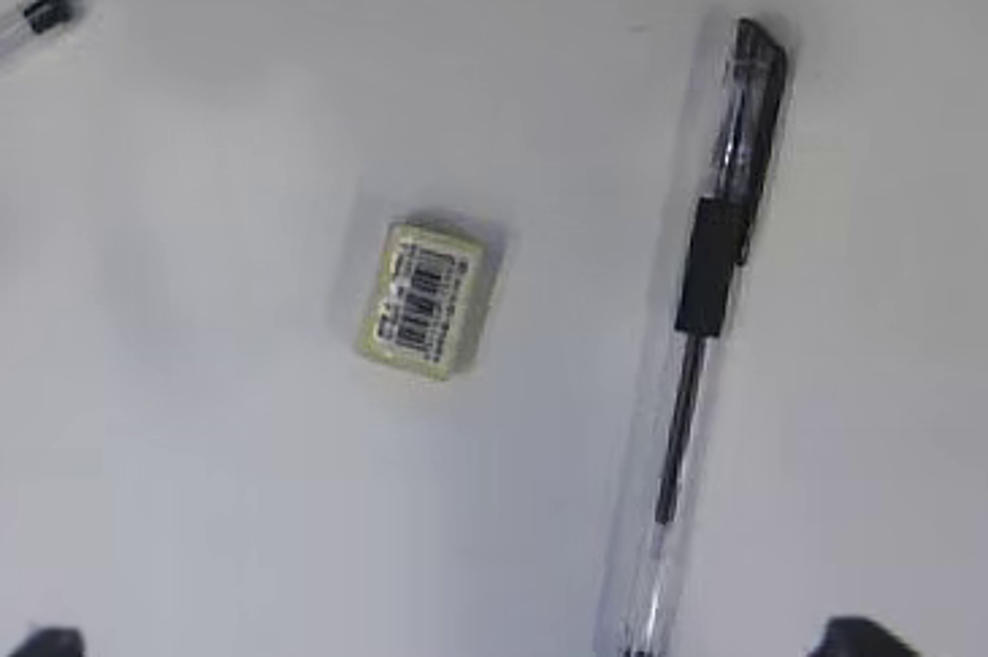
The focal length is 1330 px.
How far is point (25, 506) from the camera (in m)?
0.33
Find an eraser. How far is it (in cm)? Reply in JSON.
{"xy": [431, 298], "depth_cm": 29.5}
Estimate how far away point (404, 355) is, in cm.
29.7
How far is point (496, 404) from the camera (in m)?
0.31
